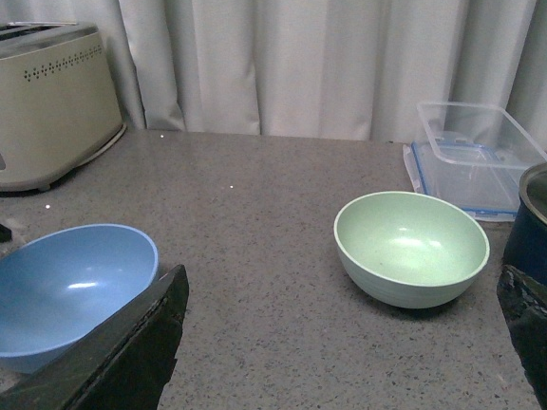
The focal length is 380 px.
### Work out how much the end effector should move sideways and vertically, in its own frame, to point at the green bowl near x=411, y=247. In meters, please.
Move the gripper 0.104 meters right and 0.181 meters down.

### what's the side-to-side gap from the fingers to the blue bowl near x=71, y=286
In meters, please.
That's 0.225 meters left.

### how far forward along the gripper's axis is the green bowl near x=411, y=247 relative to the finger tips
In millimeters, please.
237 millimeters forward.

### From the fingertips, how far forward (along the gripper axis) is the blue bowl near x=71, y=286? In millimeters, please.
Approx. 181 millimeters.

